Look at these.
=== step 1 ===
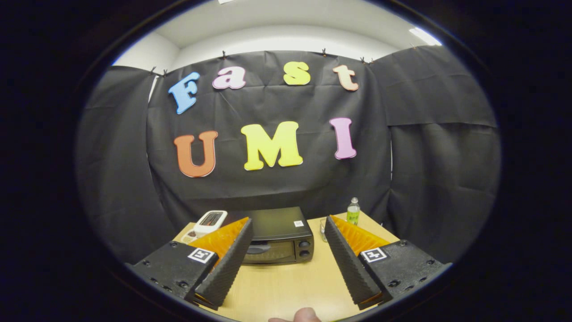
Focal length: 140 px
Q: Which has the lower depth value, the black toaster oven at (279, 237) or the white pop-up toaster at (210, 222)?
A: the black toaster oven
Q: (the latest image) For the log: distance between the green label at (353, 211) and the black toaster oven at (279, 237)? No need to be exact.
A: approx 0.41 m
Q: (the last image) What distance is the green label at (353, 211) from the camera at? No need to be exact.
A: Close to 0.63 m.
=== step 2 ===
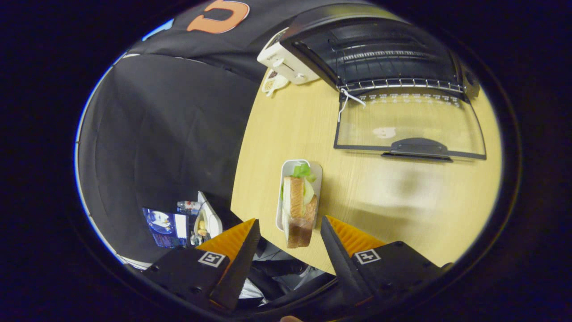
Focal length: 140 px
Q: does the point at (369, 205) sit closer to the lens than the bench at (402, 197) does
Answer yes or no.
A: No.
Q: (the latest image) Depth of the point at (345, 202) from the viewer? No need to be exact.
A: Somewhere near 0.23 m.
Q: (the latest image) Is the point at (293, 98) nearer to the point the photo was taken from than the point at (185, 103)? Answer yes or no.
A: Yes.
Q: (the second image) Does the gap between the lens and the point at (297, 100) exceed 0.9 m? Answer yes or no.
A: No.
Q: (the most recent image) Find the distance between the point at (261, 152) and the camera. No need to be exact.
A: Approximately 0.43 m.
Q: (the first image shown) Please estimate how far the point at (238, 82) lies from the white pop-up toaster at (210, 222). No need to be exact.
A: approx 0.99 m
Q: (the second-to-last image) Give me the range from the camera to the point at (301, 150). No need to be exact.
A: Roughly 0.92 m.
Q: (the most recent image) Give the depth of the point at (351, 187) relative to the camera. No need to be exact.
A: 0.23 m from the camera.
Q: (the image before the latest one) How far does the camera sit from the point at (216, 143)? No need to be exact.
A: 0.82 m or so.
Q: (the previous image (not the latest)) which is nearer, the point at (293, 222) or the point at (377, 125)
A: I'd say the point at (293, 222).
